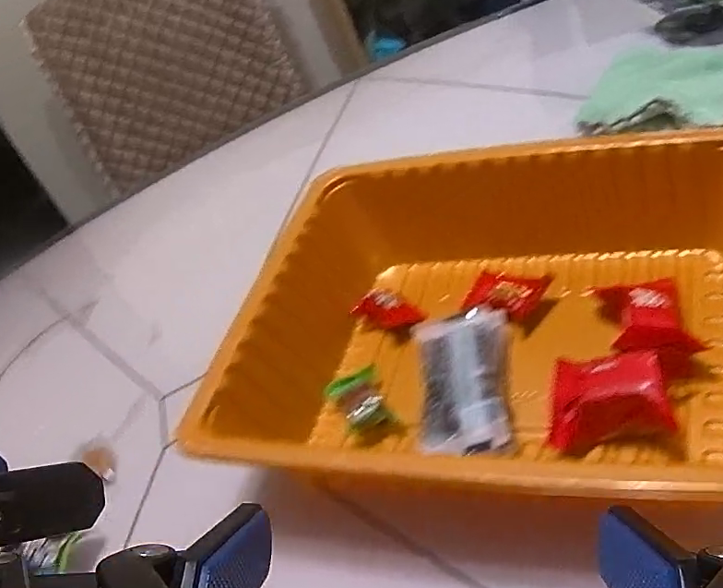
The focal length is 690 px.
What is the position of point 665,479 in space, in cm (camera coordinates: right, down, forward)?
(10.0, 6.1, 20.6)

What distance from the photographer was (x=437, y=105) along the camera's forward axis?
59.6 centimetres

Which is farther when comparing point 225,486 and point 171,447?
point 171,447

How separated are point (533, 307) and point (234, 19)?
1014mm

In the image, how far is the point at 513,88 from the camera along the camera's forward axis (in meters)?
0.57

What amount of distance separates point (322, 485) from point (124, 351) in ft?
0.78

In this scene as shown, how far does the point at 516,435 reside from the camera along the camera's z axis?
1.042 ft

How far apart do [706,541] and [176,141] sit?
3.968 feet

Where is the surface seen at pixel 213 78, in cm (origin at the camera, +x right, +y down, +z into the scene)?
(-28.1, -40.3, 122.6)

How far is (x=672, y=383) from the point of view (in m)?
0.30

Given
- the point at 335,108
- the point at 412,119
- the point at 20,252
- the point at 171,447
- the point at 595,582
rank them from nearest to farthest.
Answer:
the point at 595,582, the point at 171,447, the point at 412,119, the point at 335,108, the point at 20,252

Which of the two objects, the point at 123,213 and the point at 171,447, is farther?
the point at 123,213

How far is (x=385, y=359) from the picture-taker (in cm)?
39.0

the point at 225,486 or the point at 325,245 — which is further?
the point at 325,245

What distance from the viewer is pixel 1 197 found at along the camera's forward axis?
2.96 metres

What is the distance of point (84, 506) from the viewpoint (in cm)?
17.6

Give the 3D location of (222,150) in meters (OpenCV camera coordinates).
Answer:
(-0.145, -0.149, 0.698)

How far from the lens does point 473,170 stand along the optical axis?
38.7 cm

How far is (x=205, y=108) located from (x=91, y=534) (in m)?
1.01

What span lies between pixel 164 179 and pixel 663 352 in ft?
1.84

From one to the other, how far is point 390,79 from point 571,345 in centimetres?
41.4

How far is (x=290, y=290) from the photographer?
0.39 metres

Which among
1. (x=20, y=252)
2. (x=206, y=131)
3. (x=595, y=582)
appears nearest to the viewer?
(x=595, y=582)
